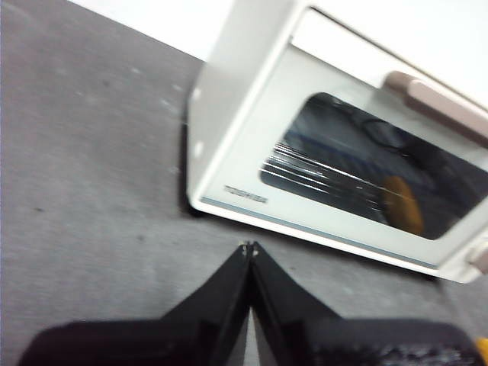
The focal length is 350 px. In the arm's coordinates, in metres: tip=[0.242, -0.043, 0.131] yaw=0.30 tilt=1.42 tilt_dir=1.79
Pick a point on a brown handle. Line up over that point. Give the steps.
Brown handle: at (468, 121)
Going straight down, the gripper lands: below the picture
Error right in the picture: about 0.129 m
Error up in the picture: about 0.136 m
Picture right, in the arm's axes = (cos(yaw), sin(yaw)) = (cos(0.30), sin(0.30)) = (0.955, 0.296)
Picture up, in the arm's axes = (-sin(yaw), cos(yaw)) = (-0.296, 0.955)
Move = error right * picture right + error up * picture up = 0.129 * (0.955, 0.296) + 0.136 * (-0.296, 0.955) = (0.083, 0.168) m
Goal = tip + move = (0.242, -0.043) + (0.083, 0.168) = (0.325, 0.125) m
Distance to move = sqrt(0.083^2 + 0.168^2) = 0.187 m
Lined up before moving (within 0.02 m)? 0.187 >= 0.02, so no
